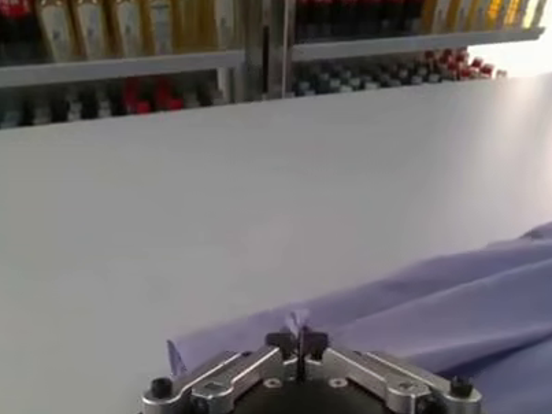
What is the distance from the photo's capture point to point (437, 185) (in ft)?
1.473

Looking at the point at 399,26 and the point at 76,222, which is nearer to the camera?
the point at 76,222

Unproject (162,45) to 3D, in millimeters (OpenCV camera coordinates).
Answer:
(-259, -364, 1038)

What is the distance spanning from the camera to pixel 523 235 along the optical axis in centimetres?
37.1

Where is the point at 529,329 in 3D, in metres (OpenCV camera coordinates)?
(0.151, 0.073, 0.266)

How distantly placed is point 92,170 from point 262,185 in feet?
0.550

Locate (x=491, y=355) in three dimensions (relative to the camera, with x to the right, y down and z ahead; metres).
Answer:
(0.123, 0.085, 0.256)

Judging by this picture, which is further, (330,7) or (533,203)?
(330,7)

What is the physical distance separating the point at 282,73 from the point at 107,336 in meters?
0.885

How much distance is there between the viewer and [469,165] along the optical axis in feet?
1.600

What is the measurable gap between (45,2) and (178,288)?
86.1 centimetres

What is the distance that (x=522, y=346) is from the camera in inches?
10.30

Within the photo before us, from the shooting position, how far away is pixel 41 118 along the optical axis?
3.555ft

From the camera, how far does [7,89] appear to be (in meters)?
1.153

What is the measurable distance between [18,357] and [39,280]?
0.067m

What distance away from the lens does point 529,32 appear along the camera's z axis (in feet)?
4.608

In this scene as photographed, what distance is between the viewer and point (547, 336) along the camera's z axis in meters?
0.266

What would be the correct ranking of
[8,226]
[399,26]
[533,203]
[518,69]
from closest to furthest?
[8,226]
[533,203]
[399,26]
[518,69]

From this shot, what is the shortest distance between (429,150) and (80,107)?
0.933m

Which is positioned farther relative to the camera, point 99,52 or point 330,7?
point 330,7

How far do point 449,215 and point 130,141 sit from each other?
336 mm

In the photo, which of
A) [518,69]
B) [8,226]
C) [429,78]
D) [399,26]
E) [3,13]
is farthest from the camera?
[518,69]

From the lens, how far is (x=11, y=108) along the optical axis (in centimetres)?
112.3
